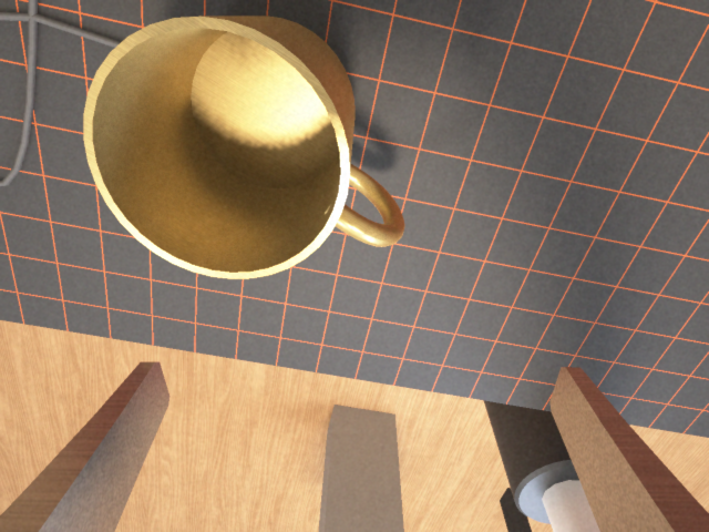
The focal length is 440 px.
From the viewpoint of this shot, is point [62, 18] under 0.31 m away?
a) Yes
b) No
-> a) Yes
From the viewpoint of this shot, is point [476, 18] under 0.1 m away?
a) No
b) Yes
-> a) No
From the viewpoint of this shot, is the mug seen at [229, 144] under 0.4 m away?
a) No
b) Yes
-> b) Yes
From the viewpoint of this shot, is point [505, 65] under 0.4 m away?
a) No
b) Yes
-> b) Yes
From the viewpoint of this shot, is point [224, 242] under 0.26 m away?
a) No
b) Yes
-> b) Yes
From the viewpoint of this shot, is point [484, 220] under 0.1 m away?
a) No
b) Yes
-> a) No
